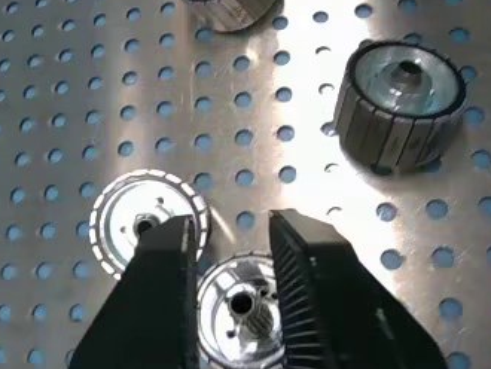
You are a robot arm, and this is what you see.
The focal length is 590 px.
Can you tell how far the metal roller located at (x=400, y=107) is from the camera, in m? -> 0.17 meters
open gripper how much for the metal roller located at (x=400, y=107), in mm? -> 36 millimeters
